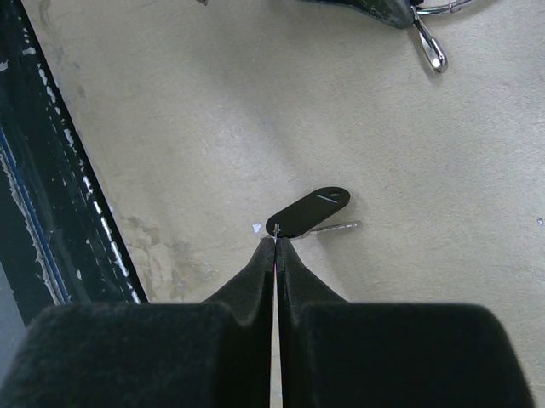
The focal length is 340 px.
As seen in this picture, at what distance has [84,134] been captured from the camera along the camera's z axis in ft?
0.781

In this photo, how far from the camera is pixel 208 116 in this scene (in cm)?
20.3

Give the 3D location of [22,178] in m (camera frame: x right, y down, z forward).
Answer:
(-0.197, -0.023, 0.254)

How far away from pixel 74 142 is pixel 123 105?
50 mm

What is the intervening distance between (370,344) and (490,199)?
0.154 m

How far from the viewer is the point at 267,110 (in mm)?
190

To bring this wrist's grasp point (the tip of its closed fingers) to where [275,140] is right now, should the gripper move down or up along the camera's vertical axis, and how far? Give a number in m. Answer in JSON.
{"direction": "up", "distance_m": 0.054}

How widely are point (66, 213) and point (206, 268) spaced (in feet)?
0.392

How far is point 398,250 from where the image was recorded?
171 millimetres

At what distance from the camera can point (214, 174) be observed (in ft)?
0.670

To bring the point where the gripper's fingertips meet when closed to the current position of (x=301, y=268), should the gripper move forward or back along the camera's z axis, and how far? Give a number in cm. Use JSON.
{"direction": "back", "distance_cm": 4.5}

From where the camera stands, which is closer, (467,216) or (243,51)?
(467,216)

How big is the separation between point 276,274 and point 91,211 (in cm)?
19.0

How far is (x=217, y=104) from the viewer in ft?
0.657

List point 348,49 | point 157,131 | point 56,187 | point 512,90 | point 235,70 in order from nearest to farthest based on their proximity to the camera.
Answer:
point 512,90, point 348,49, point 235,70, point 157,131, point 56,187

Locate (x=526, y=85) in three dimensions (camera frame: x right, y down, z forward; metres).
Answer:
(0.111, -0.055, 0.147)

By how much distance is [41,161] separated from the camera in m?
0.248

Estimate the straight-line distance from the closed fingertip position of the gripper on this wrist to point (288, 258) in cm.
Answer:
3.5

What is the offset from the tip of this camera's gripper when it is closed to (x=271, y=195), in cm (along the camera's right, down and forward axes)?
(-0.3, -2.3, 4.3)

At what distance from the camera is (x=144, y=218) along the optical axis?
0.225 metres

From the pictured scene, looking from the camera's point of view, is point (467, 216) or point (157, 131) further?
point (157, 131)

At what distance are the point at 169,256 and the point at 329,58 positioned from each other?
155 millimetres

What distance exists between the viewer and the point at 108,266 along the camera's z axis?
0.767ft

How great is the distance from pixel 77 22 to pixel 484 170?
10.87 inches

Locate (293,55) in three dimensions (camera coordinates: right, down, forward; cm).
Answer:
(0.8, -8.4, 18.2)

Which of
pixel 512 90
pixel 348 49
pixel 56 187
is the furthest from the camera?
pixel 56 187

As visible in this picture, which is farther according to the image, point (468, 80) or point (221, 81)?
point (221, 81)
